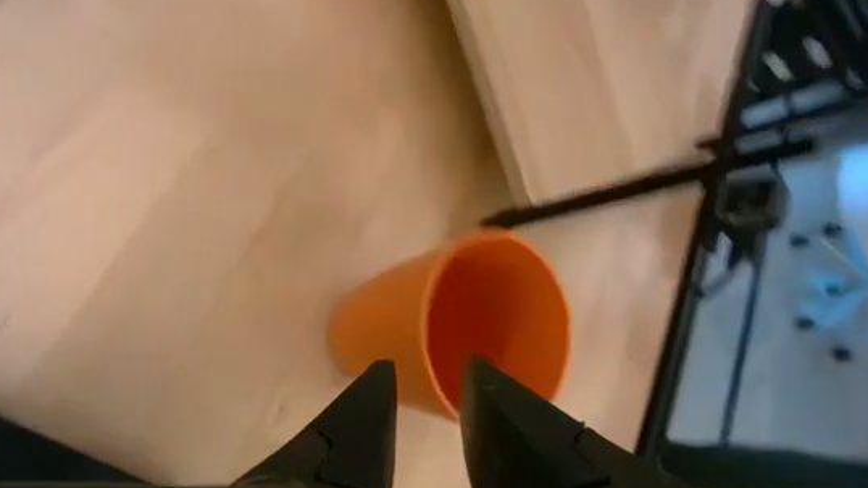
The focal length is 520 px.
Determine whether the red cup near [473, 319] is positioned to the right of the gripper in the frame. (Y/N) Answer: Y.
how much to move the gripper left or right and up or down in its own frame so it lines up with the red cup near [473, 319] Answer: You'd move 1.4 in to the right and 1.5 in down.
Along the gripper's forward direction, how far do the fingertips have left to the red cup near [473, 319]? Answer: That'd be 4.6 in.
